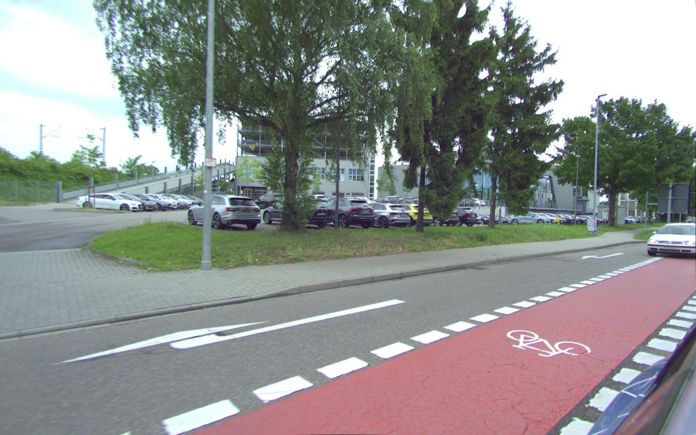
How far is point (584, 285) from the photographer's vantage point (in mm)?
7964

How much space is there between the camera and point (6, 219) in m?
19.4

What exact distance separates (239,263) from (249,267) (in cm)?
43

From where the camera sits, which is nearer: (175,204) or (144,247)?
(144,247)

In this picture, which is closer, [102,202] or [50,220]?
[50,220]

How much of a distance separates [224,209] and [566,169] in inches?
1652

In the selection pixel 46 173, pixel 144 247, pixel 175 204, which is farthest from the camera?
pixel 46 173

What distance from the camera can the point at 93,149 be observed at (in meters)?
27.3

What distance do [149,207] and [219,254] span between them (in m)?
26.9

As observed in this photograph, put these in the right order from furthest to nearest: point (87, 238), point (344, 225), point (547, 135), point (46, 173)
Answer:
1. point (46, 173)
2. point (547, 135)
3. point (344, 225)
4. point (87, 238)

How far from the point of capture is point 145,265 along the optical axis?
795 centimetres

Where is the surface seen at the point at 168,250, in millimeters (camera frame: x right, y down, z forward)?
(-4583, 935, 9403)

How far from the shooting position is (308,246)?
10849 mm

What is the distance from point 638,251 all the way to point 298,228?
16236mm

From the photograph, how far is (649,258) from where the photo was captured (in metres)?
13.8

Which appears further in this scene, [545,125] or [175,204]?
[175,204]

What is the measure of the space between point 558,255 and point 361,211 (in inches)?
351

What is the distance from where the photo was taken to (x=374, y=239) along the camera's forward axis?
1313 centimetres

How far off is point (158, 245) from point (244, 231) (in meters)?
4.39

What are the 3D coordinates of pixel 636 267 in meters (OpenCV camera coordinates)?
(9.02, 1.61, 11.09)

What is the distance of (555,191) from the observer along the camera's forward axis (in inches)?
3034

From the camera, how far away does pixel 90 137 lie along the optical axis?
28.0m

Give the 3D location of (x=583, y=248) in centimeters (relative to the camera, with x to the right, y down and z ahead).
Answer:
(1171, 165, 1755)
